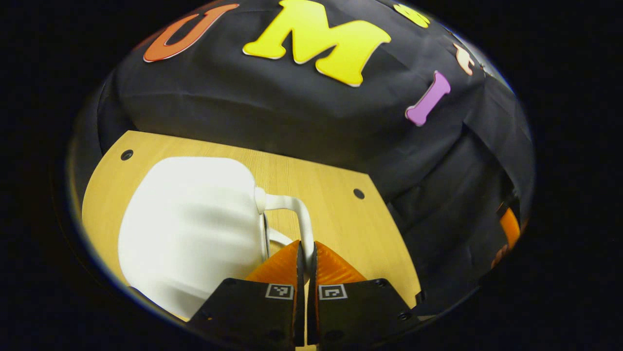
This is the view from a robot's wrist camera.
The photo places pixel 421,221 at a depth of 68.0 cm.
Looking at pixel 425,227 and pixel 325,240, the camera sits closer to pixel 325,240.
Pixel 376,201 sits 55.2 cm from the camera.
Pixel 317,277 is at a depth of 7.6 cm.
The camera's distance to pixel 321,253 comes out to 10.7 cm.
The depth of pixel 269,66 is 28.2 cm.
